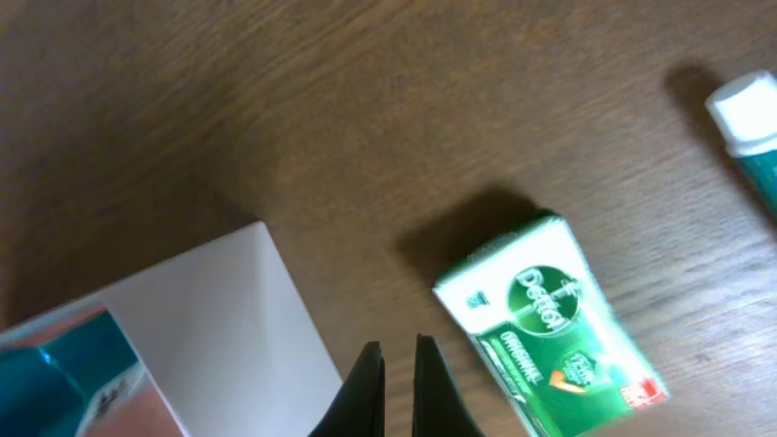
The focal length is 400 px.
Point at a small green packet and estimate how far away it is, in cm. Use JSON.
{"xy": [522, 296], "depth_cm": 15.2}
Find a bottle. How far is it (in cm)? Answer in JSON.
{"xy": [743, 103], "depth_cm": 13.7}
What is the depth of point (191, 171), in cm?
19.5
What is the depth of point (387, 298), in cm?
19.3
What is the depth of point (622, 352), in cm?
15.3
